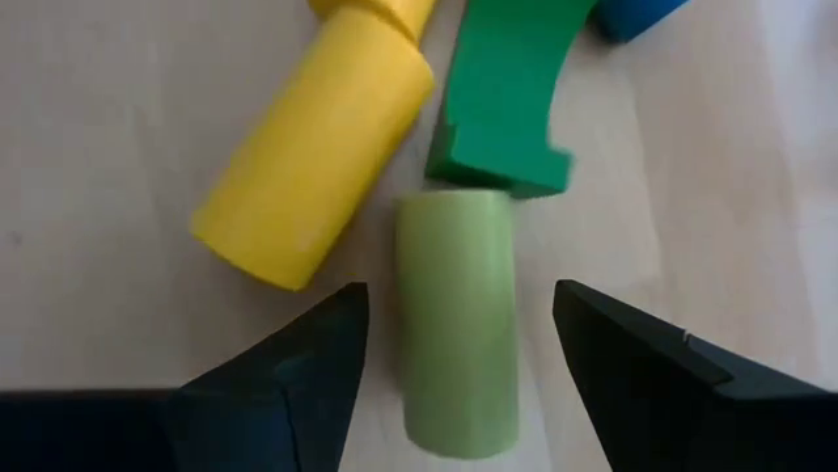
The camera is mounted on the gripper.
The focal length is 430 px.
Q: If the photo were flipped upside down, which of the blue bar block @ x=626, y=20 or the light green cylinder @ x=455, y=262 would end up nearer the top edge?
(a) the light green cylinder (b) the blue bar block
A: a
Q: If this camera image were flipped horizontally once, which side of the yellow cylinder @ x=271, y=218 would the blue bar block @ x=626, y=20 be on: left or right?
(a) left (b) right
A: a
Q: Two claims: the yellow cylinder @ x=271, y=218 is to the left of the blue bar block @ x=626, y=20, or the yellow cylinder @ x=271, y=218 is to the right of the blue bar block @ x=626, y=20, from the camera's view. Which direction appears in the true claim: right or left?
(a) right (b) left
A: b
